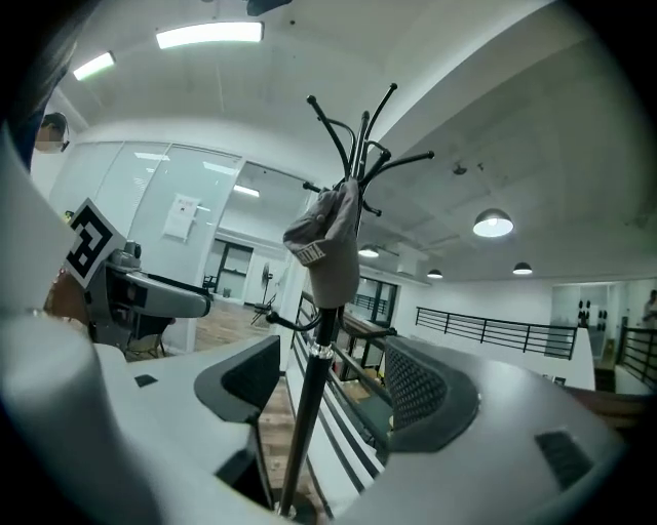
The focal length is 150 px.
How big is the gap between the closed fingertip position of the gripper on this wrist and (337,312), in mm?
212

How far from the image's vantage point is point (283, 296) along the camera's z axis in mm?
1604

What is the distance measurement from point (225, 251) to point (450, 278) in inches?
299.53

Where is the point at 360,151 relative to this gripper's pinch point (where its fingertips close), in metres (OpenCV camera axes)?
(0.094, -0.356, 0.261)

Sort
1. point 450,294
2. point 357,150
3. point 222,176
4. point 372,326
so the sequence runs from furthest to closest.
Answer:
point 450,294
point 222,176
point 372,326
point 357,150

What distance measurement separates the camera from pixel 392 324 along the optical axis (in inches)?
234.84

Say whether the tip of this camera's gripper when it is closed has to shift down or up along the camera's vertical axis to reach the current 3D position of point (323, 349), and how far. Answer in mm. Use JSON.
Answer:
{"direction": "down", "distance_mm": 130}

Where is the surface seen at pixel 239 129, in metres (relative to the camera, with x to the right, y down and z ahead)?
(-1.162, -1.722, 1.482)

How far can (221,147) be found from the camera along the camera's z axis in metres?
1.410

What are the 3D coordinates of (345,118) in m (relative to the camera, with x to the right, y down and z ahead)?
(0.215, -1.892, 1.604)

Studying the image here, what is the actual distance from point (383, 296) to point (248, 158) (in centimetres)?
643.3

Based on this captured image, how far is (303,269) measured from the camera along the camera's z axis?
1.661 metres

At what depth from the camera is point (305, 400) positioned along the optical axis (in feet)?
0.904

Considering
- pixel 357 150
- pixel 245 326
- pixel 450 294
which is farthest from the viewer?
pixel 450 294

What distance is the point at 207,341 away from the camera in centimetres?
171.1

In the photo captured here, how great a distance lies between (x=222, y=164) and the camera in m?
1.433

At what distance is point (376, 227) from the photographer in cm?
441.2

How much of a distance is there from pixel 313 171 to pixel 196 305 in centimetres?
201.9

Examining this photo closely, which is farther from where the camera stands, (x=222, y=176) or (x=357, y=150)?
(x=222, y=176)

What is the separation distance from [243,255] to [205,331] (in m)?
2.984

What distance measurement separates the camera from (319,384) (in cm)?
28.3

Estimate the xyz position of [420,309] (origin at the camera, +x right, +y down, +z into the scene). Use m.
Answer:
(4.040, 2.102, 6.137)

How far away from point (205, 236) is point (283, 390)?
1.753 metres

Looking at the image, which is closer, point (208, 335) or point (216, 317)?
point (208, 335)

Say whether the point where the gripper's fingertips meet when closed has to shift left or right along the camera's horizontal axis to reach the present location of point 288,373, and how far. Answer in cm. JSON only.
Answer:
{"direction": "left", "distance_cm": 43.1}

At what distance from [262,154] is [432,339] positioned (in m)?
7.663

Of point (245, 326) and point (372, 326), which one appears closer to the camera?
point (372, 326)
